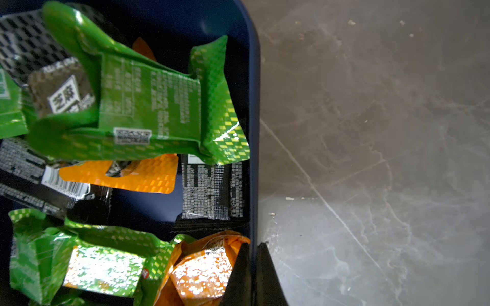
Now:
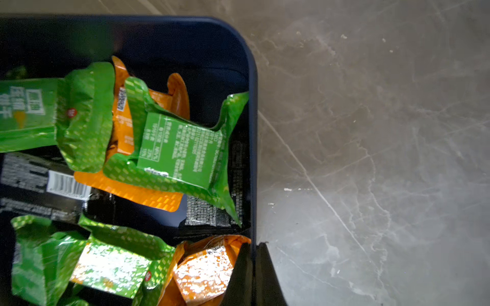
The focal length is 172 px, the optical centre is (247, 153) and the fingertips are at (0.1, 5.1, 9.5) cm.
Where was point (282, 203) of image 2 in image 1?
[284, 213]
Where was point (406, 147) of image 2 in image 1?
[430, 150]
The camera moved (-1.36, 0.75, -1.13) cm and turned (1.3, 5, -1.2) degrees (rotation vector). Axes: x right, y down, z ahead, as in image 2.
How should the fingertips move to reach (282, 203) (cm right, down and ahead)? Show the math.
Match in image 1: (284, 213)
Lens distortion: small
Without the rotation = (284, 213) rotated by (-1.3, -5, 1.2) degrees = (267, 217)
Disparity in x = 267 - 282 = -15 px
Pixels from centre = 267 - 247 = 20 px
Depth = (focal length × move right - pixels from centre × move ahead) / disparity = (172 × (-1.36) - 20 × (-1.13)) / (-15) = (-233.92 - (-22.6)) / (-15) = -211.32 / (-15) = 14.1 cm
Right of the camera ≈ 2.9 cm
Down from the camera ≈ 3.8 cm
Offset = (right, down, depth) - fingertips = (2.9, 3.8, 14.1) - (0.1, 5.1, 9.5) = (2.8, -1.3, 4.6) cm
Between the fingers? no
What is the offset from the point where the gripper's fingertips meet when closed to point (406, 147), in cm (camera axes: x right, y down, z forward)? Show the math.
Match in image 1: (430, 150)
Lens distortion: small
Without the rotation = (430, 150) rotated by (-1.3, -5, 1.2) degrees = (401, 157)
Disparity in y = 157 - 147 = 10 px
Pixels from centre = 157 - 153 = 4 px
Depth = (focal length × move down - pixels from centre × move ahead) / disparity = (172 × 0.75 - 4 × (-1.13)) / 10 = (129 - (-4.52)) / 10 = 133.52 / 10 = 13.4 cm
Right of the camera = (x - centre x) × depth / focal length = (406 - 247) × 13.4 / 172 = 12.4 cm
Down from the camera = (y - centre y) × depth / focal length = (147 - 153) × 13.4 / 172 = -0.5 cm
Offset = (right, down, depth) - fingertips = (12.4, -0.5, 13.4) - (0.1, 5.1, 9.5) = (12.3, -5.6, 3.9) cm
Between the fingers? no
